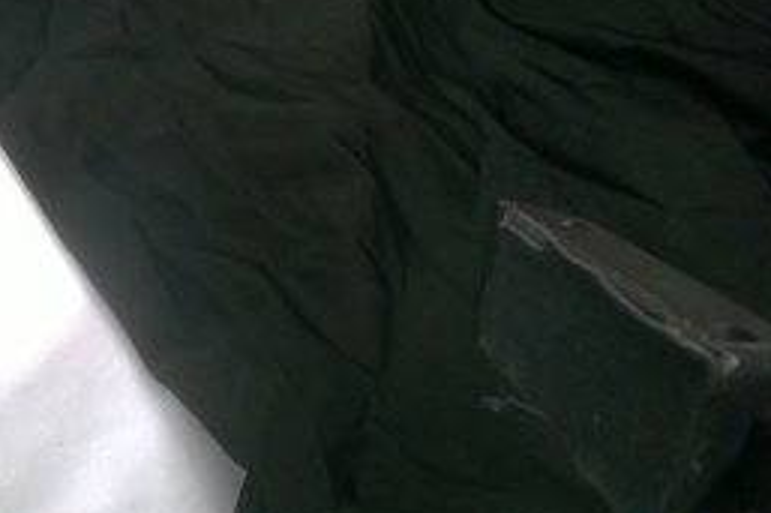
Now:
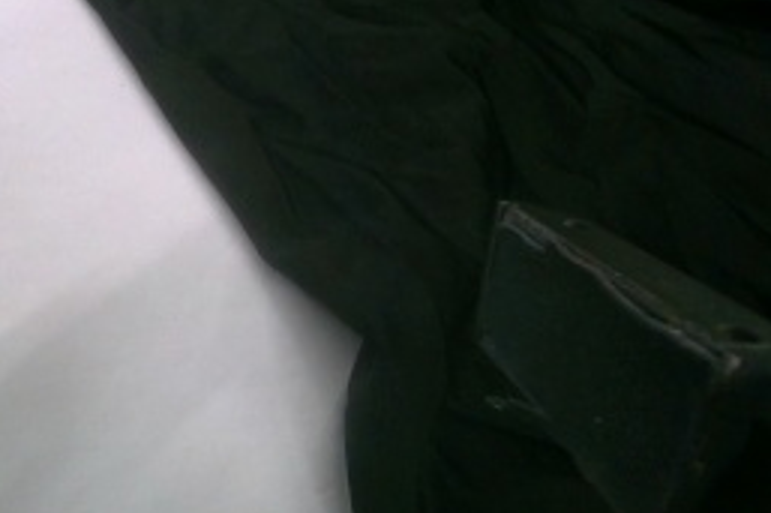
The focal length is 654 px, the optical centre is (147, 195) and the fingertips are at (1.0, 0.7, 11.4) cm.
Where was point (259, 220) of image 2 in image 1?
[145, 329]
